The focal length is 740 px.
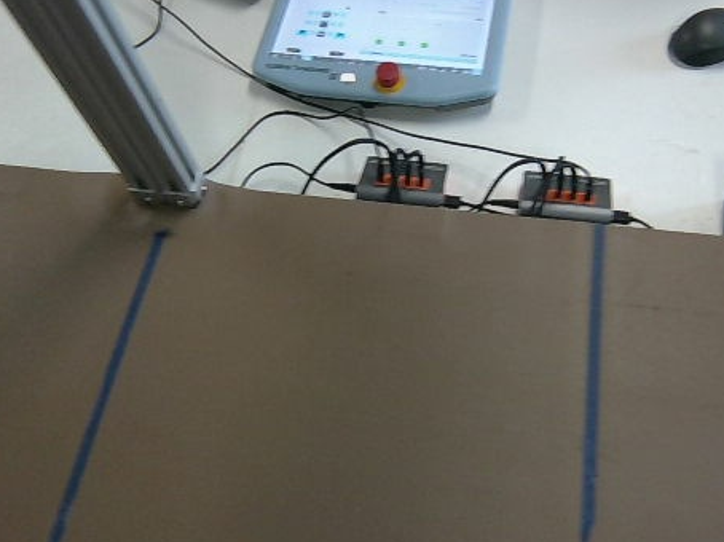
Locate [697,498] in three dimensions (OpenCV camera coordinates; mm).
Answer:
(246, 167, 537)

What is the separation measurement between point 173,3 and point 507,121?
489 millimetres

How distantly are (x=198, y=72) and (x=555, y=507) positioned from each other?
67.5cm

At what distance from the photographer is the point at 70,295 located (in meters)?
0.683

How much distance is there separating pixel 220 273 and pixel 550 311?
0.294 m

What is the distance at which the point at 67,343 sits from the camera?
660 mm

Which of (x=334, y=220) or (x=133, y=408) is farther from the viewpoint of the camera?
(x=334, y=220)

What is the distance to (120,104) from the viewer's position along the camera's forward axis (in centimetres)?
58.7

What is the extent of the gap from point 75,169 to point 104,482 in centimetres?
42.7

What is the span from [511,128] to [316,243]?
30.6 centimetres

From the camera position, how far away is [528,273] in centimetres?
63.8

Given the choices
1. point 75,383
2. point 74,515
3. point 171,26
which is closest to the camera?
point 74,515

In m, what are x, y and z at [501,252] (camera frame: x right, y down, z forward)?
(0.124, -0.016, 0.651)

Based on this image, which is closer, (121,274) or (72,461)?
(72,461)

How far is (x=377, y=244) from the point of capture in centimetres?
67.0

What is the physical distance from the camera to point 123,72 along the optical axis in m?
0.558

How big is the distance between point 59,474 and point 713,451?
1.671ft

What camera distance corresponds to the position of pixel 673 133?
0.819m

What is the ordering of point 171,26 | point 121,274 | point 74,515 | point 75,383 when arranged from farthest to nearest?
1. point 171,26
2. point 121,274
3. point 75,383
4. point 74,515

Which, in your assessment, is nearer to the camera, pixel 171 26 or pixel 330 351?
pixel 330 351

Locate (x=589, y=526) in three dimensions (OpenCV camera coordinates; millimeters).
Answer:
(166, 187, 539)

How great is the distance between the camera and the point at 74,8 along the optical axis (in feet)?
1.661

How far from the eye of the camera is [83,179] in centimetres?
74.1
